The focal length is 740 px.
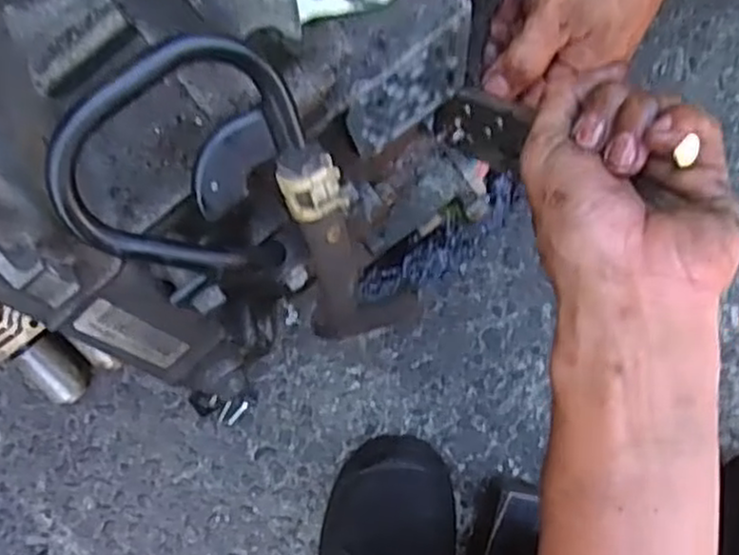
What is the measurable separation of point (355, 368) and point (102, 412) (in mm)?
221

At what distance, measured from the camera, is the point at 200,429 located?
617mm

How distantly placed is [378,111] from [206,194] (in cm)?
11.3

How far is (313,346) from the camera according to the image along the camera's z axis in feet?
2.024

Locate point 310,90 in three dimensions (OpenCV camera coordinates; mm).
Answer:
(-22, -68, 289)

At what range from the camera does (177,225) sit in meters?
0.297

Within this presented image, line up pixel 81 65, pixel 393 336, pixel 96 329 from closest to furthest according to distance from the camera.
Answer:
pixel 81 65, pixel 96 329, pixel 393 336

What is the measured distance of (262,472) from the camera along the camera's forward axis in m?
0.610

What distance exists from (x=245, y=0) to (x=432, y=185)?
0.191m

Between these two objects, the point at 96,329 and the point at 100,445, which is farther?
the point at 100,445

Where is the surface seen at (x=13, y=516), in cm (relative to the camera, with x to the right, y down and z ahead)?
(-30.8, 20.8, 62.7)

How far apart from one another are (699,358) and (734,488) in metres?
0.264

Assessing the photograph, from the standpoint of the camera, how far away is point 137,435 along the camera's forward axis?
62.3cm

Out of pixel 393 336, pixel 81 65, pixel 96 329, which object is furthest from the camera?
pixel 393 336

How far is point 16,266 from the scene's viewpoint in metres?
0.249

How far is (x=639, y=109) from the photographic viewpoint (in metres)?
0.295

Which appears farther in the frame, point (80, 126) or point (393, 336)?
point (393, 336)

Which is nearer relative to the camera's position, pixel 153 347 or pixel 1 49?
pixel 1 49

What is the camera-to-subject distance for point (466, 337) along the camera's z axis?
0.602 m

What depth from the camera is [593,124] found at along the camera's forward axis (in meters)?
0.315

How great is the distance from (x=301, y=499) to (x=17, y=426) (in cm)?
25.4

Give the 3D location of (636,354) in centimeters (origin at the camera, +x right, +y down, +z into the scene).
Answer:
(10.0, 2.9, 27.3)

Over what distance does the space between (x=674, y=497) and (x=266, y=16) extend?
0.220m
